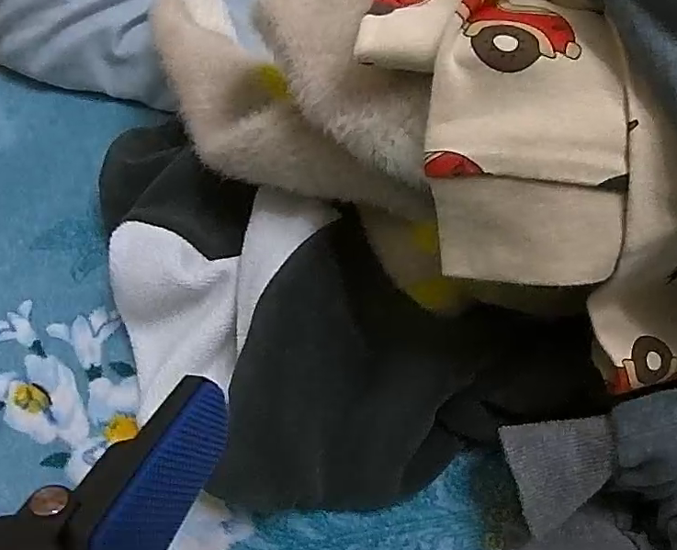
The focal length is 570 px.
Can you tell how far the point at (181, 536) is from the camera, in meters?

0.247

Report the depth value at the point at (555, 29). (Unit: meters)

0.166

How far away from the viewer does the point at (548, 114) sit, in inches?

6.3

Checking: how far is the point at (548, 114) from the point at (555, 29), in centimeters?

3.4

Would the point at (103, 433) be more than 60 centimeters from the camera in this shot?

No

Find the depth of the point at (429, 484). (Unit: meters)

0.257

